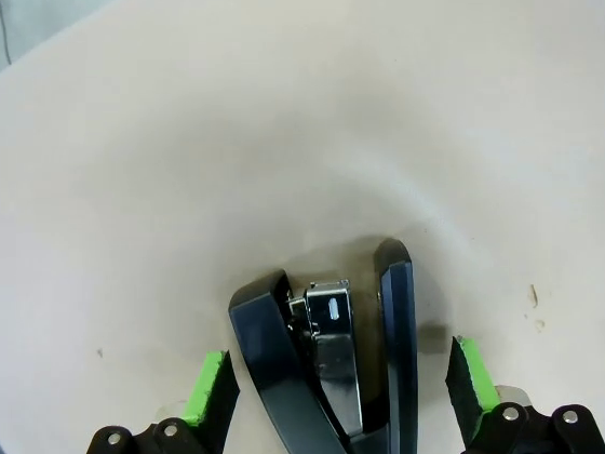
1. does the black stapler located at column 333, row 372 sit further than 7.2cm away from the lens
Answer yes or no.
Yes
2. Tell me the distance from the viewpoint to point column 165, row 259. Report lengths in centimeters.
Roughly 14.6cm.
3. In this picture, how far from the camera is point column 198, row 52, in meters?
Approximately 0.135m.
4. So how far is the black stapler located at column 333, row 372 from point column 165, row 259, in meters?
Best guess: 0.076m.
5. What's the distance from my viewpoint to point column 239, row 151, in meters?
Around 0.139m.
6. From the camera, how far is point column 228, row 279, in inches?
Roughly 5.7in from the viewpoint.
